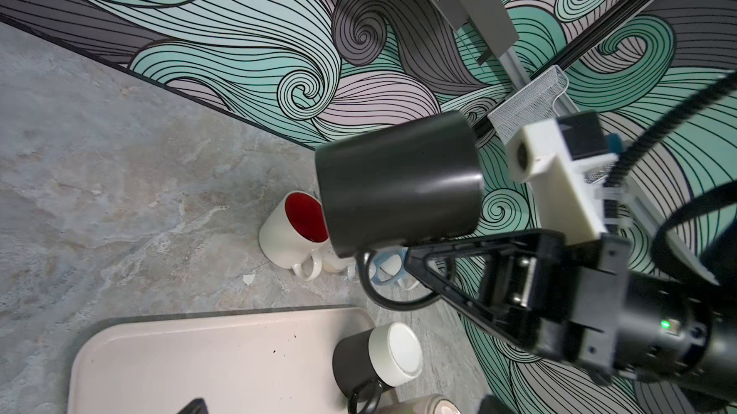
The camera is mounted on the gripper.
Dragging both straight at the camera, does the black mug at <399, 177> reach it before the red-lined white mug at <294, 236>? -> yes
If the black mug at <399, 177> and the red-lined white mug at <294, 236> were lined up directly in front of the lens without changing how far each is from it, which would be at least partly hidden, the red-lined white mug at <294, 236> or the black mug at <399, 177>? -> the red-lined white mug
